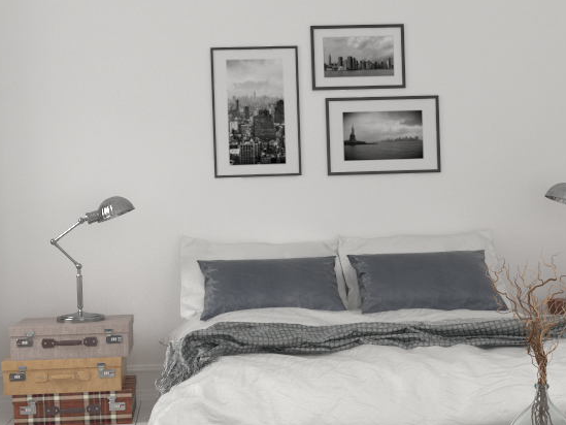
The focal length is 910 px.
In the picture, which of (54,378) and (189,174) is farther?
(189,174)

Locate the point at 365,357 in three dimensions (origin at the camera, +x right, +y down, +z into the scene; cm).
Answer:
(33, 58, 367)

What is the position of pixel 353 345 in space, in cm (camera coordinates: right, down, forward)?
(30, 57, 391)

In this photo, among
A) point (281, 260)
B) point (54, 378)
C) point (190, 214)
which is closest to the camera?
point (54, 378)

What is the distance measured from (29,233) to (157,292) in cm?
87

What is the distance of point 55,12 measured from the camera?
561cm

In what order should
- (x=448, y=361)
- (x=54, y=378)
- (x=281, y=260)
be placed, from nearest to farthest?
(x=448, y=361) < (x=54, y=378) < (x=281, y=260)

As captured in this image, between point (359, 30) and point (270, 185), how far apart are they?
1.12 m

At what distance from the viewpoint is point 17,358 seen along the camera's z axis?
486cm

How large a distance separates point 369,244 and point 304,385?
222 centimetres

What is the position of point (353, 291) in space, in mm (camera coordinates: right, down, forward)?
(412, 466, 5413)

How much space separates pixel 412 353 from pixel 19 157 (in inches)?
117

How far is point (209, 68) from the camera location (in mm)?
5717

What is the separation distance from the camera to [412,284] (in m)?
5.15

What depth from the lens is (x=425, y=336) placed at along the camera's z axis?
3918 millimetres

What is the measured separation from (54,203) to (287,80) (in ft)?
5.38

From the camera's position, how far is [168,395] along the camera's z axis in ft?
11.3

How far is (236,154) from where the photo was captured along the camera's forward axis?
18.8ft

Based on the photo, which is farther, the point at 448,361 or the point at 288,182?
the point at 288,182

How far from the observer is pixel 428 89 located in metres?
5.87

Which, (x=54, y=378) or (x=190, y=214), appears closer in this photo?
(x=54, y=378)

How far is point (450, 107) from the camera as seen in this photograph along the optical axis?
19.3ft

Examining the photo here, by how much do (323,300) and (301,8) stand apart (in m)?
1.91
